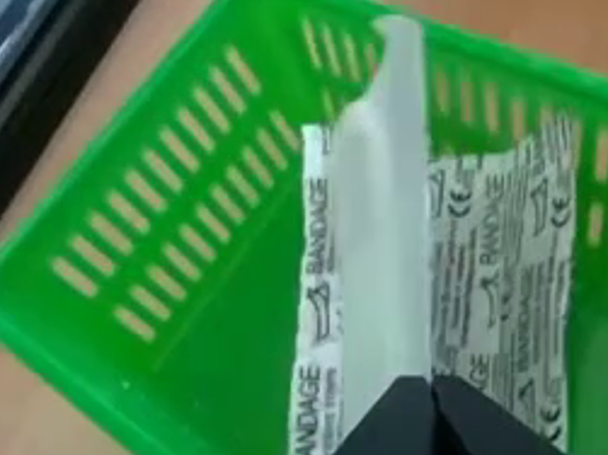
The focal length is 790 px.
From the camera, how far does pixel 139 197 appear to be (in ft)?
0.669

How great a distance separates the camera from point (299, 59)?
0.714 feet

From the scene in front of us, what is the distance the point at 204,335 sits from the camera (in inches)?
8.74

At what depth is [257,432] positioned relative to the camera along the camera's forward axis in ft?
0.665

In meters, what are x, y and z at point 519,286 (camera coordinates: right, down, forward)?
(0.048, 0.013, 0.170)

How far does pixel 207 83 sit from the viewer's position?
0.209m

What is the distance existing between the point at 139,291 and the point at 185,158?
0.128 ft

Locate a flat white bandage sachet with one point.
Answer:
[398, 243]

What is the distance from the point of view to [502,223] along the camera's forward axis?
0.579ft

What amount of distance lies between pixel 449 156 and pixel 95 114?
0.141 m

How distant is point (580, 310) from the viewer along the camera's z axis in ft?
0.631

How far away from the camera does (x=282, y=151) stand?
0.232 m

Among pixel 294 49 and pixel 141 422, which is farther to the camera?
pixel 294 49

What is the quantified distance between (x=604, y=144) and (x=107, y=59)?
0.641ft

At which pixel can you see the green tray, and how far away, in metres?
[178, 243], 0.216 metres

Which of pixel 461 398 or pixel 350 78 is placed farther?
pixel 350 78

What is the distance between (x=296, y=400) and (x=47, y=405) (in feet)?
0.321

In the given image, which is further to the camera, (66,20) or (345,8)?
(66,20)

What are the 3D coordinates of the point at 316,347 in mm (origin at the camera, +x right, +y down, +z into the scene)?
(3, 27, 172)
